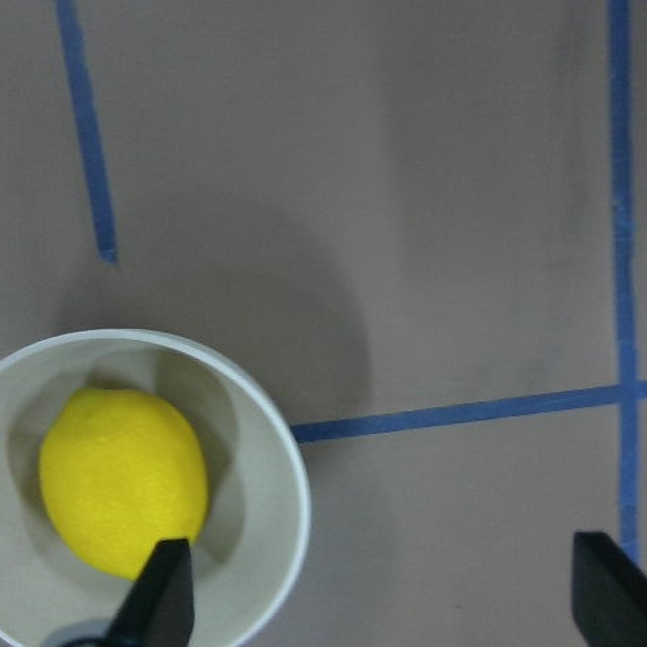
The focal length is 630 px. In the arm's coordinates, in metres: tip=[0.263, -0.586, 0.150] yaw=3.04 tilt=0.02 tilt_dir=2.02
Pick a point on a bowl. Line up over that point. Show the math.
Bowl: pixel (7, 562)
Going straight down, the gripper lands at: (352, 399)
Offset right in the image ≈ -0.156 m
Offset up in the image ≈ -0.059 m
Image right, in the arm's axes = (cos(yaw), sin(yaw)) = (cos(3.04), sin(3.04)) = (-0.995, 0.101)
Image up, in the arm's axes = (-sin(yaw), cos(yaw)) = (-0.101, -0.995)
Move = offset right * image right + offset up * image up = -0.156 * (-0.995, 0.101) + (-0.059) * (-0.101, -0.995) = (0.161, 0.043) m
New position = tip + move = (0.263, -0.586) + (0.161, 0.043) = (0.424, -0.543) m
Length of the move = sqrt(0.161^2 + 0.043^2) = 0.167 m
Lined up before moving (within 0.02 m)? 0.167 >= 0.02, so no
